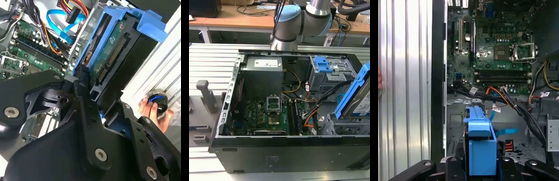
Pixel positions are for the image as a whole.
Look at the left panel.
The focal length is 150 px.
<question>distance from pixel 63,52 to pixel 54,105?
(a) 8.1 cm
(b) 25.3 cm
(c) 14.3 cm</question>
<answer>(b)</answer>
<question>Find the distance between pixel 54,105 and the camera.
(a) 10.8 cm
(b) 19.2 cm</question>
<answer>(a)</answer>
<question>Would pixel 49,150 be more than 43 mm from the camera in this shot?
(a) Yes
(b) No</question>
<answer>(a)</answer>
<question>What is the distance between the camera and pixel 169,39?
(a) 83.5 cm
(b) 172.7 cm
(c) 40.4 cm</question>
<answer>(c)</answer>
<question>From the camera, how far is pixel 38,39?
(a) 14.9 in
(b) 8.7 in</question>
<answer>(a)</answer>
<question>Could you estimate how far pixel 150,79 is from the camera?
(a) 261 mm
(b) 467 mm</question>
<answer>(b)</answer>
